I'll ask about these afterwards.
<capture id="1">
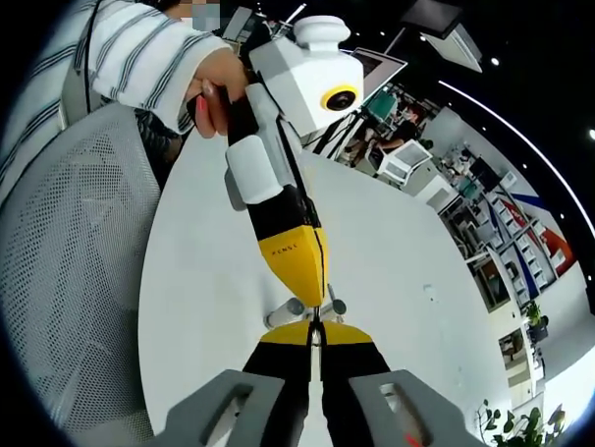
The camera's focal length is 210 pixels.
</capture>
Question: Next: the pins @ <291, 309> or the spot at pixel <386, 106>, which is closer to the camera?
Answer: pins @ <291, 309>

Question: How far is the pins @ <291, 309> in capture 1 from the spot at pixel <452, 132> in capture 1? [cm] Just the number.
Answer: 615

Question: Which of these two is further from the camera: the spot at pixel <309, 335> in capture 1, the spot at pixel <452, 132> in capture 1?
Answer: spot at pixel <452, 132> in capture 1

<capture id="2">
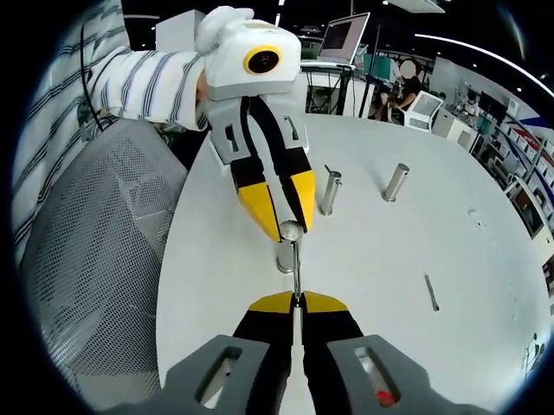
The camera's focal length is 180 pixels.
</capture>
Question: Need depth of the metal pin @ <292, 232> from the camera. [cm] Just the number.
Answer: 14

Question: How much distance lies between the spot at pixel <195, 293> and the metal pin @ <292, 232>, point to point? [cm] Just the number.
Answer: 12

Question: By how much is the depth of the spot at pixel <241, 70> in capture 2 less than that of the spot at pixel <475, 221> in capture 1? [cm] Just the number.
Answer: 336

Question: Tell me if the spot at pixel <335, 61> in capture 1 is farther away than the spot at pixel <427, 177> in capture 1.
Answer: No

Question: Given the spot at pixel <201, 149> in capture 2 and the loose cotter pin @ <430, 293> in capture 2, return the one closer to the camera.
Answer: loose cotter pin @ <430, 293> in capture 2

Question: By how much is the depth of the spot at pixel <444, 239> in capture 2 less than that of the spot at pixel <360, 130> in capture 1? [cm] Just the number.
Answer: 198

